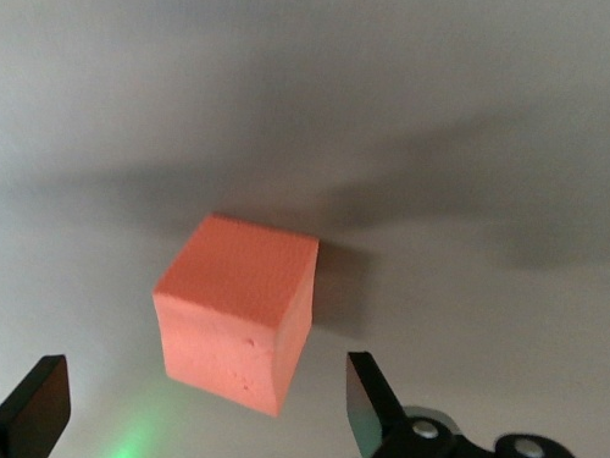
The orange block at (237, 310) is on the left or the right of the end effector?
right
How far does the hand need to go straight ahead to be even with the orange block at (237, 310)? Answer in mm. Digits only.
30
